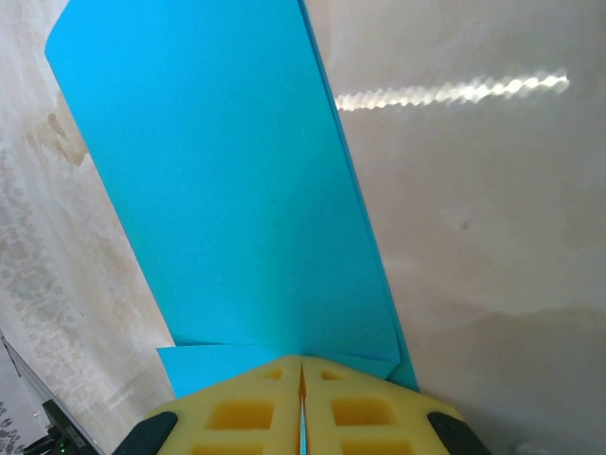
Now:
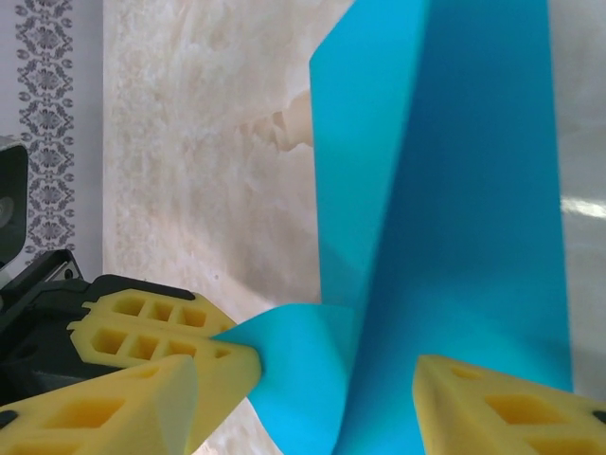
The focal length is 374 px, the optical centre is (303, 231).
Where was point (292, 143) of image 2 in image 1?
[78, 153]
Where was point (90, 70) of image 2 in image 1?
out of view
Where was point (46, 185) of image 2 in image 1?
out of view
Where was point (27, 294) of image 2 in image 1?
moved
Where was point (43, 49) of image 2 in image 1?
out of view
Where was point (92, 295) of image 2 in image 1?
moved
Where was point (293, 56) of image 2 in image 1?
[32, 34]
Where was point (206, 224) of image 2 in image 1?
[50, 257]
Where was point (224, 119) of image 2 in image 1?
[10, 130]
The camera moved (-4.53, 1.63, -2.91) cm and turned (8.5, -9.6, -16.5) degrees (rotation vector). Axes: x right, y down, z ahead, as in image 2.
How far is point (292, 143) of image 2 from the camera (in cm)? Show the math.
Same point in image 1: (78, 153)
Lens distortion: small
With the camera's turn undone = (78, 153) rotated by (-8.5, 9.6, 16.5) degrees = (180, 167)
Shift in x = 180 - 292 = -112 px
Pixels from centre = 180 - 303 = -123 px
Depth = (focal length * move right - pixels from centre * move ahead) / shift = (374 * (-4.53) - (-123) * (-2.91)) / (-112) = (-1694.22 - 357.93) / (-112) = -2052.15 / (-112) = 18.3 cm
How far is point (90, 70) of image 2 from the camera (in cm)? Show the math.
Same point in image 1: out of view, so can't triangulate
Estimated depth ~ 58.7 cm
